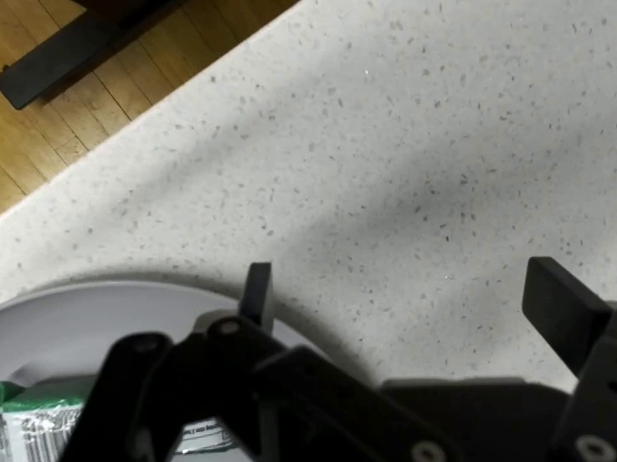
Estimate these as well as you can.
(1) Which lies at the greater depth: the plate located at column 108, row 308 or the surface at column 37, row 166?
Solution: The surface at column 37, row 166
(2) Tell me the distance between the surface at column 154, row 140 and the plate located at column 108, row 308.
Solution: ~8.3 centimetres
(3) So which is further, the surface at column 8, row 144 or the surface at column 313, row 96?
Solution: The surface at column 8, row 144
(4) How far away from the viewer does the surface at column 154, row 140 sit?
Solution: ~21.5 centimetres
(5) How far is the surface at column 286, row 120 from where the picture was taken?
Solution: ~21.8 centimetres
